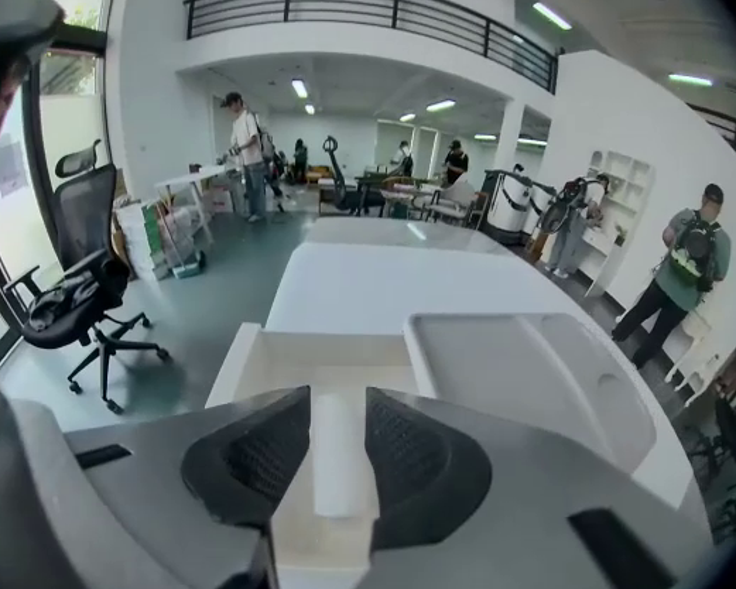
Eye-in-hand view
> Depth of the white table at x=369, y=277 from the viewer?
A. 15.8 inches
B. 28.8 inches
A. 15.8 inches
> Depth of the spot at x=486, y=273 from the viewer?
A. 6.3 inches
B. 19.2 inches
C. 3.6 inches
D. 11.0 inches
B. 19.2 inches
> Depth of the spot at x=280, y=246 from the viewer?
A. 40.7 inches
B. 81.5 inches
B. 81.5 inches
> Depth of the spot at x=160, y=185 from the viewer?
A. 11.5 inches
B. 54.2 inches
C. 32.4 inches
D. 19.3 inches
B. 54.2 inches
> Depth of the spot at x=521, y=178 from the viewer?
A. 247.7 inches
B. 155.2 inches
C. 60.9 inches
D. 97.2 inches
D. 97.2 inches
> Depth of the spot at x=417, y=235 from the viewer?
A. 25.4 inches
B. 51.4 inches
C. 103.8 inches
A. 25.4 inches
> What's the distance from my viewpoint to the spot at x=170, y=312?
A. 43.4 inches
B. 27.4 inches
A. 43.4 inches
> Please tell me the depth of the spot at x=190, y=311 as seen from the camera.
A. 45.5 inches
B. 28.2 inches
A. 45.5 inches
